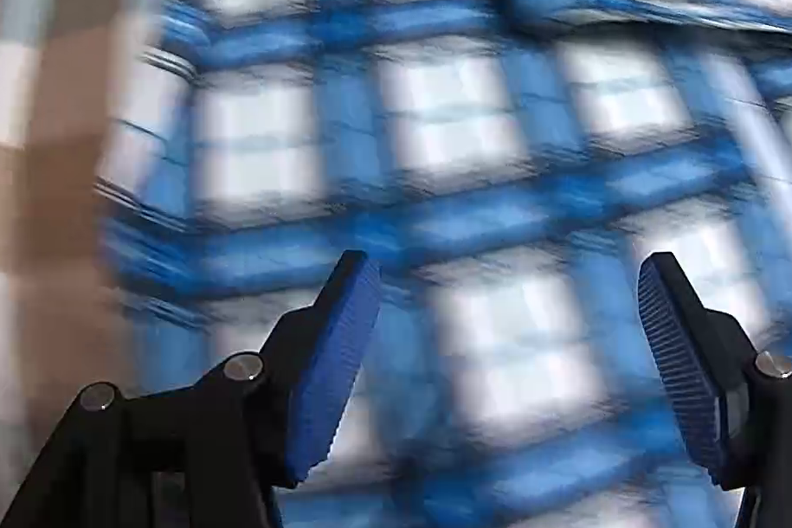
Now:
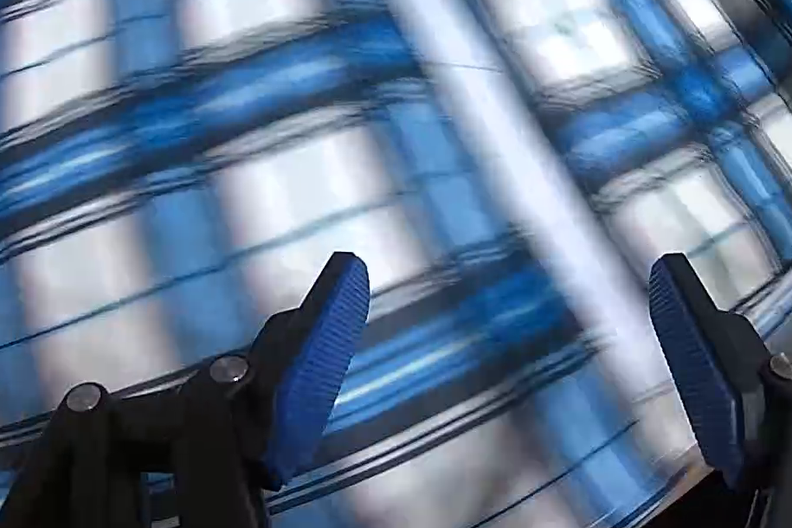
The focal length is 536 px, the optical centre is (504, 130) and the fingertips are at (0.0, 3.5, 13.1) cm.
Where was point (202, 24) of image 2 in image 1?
[598, 115]
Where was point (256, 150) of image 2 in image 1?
[659, 227]
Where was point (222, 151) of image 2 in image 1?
[629, 223]
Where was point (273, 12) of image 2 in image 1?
[653, 116]
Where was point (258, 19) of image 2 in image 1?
[643, 120]
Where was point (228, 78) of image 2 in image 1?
[627, 166]
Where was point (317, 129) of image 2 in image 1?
[699, 216]
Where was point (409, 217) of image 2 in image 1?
[761, 287]
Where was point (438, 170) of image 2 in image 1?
[772, 254]
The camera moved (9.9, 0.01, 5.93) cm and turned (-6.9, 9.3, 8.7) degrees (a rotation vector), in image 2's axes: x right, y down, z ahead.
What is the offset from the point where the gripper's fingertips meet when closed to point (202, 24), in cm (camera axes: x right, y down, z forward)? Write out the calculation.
Match in image 1: (598, 115)
Lens distortion: too large to triangulate
Estimated depth ≈ 15.1 cm
Right of the camera ≈ -9.8 cm
Down from the camera ≈ -3.4 cm
Offset = (right, down, depth) - fingertips = (-9.8, -3.4, 15.1) - (0.0, 3.5, 13.1) = (-9.8, -6.9, 2.0) cm
Between the fingers? no
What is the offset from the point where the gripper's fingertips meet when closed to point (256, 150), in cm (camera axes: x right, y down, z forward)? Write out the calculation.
Match in image 1: (659, 227)
Lens distortion: too large to triangulate
Estimated depth ≈ 14.0 cm
Right of the camera ≈ -7.0 cm
Down from the camera ≈ 0.6 cm
Offset = (right, down, depth) - fingertips = (-7.0, 0.6, 14.0) - (0.0, 3.5, 13.1) = (-7.0, -2.9, 0.9) cm
Between the fingers? no
